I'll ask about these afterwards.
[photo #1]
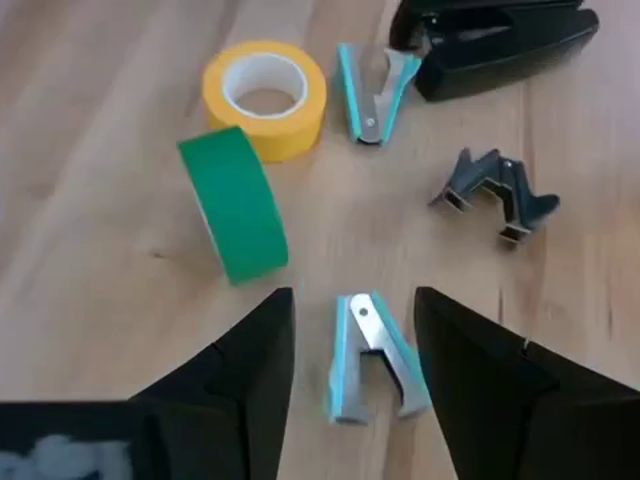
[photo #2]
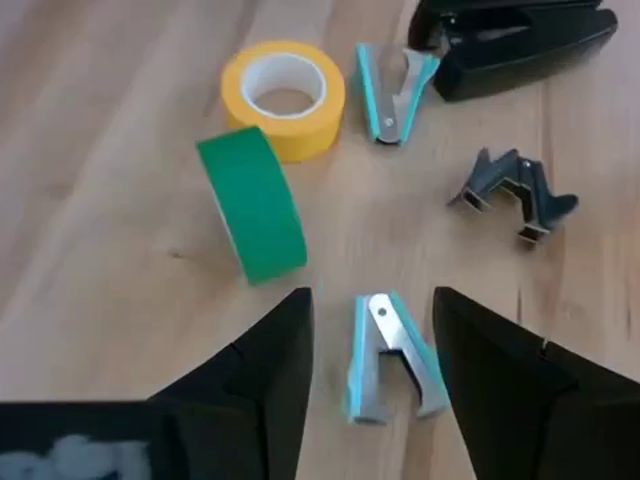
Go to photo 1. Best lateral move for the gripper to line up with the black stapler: right.
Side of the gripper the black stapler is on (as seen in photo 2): right
